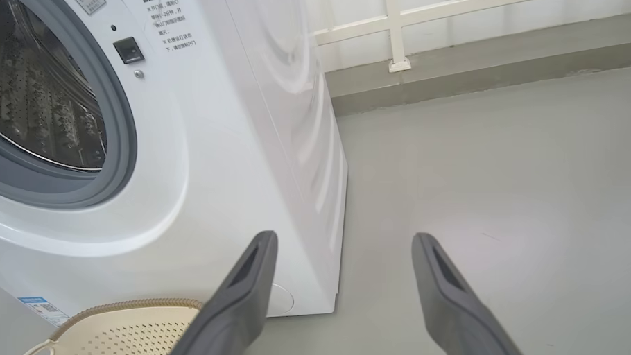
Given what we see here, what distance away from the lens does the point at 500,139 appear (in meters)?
0.817

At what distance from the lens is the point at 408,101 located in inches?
42.86

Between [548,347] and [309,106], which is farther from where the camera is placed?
[309,106]

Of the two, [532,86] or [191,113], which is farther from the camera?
[532,86]

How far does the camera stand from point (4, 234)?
512 millimetres

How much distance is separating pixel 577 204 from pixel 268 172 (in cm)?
57.4

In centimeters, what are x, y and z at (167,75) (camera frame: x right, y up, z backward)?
(-14.0, 9.7, -33.5)

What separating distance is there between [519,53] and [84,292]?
1244 mm

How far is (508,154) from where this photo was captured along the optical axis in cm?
76.4

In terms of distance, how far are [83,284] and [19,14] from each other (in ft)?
1.499

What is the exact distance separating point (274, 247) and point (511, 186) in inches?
28.03

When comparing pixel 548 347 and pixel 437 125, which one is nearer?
pixel 548 347

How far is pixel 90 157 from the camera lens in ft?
1.775

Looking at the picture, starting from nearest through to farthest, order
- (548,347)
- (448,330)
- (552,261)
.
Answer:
1. (448,330)
2. (548,347)
3. (552,261)

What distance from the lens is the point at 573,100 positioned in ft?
2.834

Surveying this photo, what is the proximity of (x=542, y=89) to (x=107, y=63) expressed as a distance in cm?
105.1

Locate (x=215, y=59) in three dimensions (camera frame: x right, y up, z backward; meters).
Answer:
(-0.088, 0.104, -0.313)

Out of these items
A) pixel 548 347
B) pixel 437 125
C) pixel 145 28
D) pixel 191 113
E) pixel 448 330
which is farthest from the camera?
pixel 437 125

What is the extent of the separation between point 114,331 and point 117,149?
1.098 ft

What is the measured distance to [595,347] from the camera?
1.344 ft

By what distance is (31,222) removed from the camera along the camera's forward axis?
509mm

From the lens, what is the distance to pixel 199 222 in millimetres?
443

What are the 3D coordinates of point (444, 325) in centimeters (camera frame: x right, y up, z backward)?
(3.1, -3.6, -8.0)
